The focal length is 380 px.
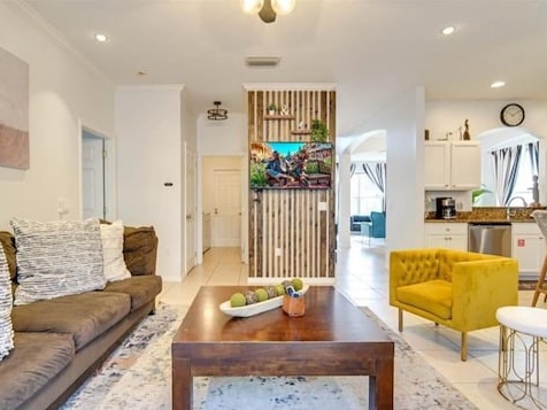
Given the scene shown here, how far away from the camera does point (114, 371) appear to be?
245 cm

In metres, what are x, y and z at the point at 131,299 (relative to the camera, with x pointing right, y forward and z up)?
(-1.09, 2.83, -0.72)

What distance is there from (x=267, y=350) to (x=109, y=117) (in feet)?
13.9

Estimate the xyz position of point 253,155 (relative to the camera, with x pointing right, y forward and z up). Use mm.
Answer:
(-281, 5121, 669)

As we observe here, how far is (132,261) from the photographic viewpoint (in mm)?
3400

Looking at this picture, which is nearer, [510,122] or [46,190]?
[46,190]

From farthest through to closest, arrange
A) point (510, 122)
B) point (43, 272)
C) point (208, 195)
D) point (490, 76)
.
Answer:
point (208, 195) → point (510, 122) → point (490, 76) → point (43, 272)

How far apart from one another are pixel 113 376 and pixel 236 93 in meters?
4.23

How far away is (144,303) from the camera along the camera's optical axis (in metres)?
3.05

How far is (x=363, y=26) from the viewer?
3.46m

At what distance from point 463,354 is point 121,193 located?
4394mm

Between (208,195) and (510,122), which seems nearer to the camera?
(510,122)

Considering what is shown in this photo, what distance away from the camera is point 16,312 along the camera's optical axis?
7.08 ft

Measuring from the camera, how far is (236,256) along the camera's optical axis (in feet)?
25.8

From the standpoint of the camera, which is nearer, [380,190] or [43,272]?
[43,272]

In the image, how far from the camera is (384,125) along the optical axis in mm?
6814

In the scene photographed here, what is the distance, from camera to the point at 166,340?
3.03m

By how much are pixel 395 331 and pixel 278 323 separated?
1752 millimetres

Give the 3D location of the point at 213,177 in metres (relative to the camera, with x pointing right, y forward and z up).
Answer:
(-1.56, 9.65, 0.71)

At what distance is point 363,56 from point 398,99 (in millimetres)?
2005

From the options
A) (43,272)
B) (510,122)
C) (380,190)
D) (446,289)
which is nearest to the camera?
(43,272)

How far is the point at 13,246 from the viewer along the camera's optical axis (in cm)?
254

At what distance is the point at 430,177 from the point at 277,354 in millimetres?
4663
